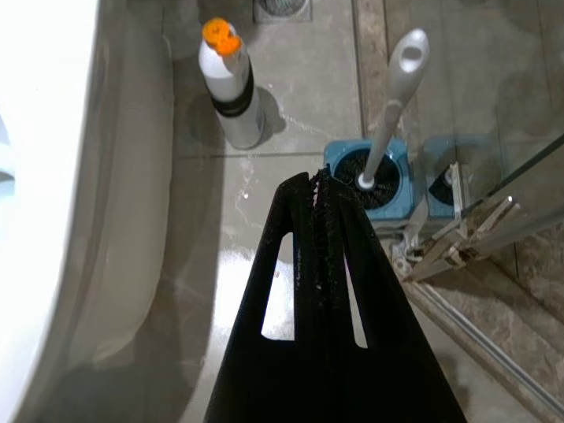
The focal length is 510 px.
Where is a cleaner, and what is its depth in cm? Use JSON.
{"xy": [224, 60], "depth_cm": 56.5}
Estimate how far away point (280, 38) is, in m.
0.829
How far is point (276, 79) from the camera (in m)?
0.815
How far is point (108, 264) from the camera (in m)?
0.608
